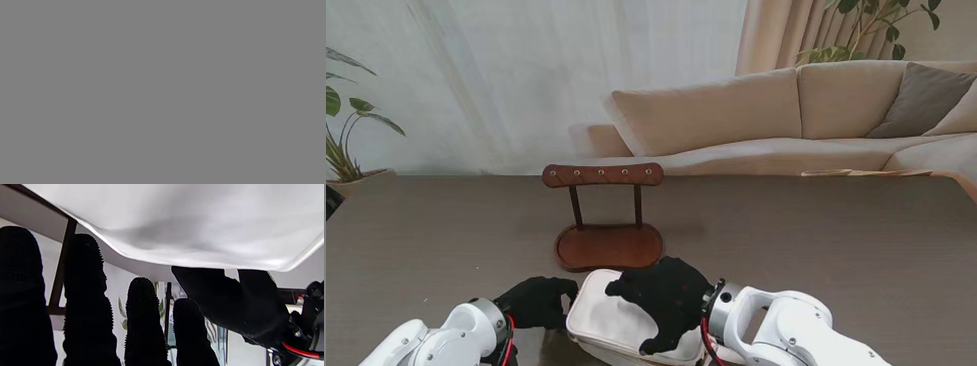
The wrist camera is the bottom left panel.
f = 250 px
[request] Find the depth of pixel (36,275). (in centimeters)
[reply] 8.6
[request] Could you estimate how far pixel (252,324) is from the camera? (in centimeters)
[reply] 26.5
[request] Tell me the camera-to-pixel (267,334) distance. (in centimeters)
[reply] 27.1
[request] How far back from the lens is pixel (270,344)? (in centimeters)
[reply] 27.6
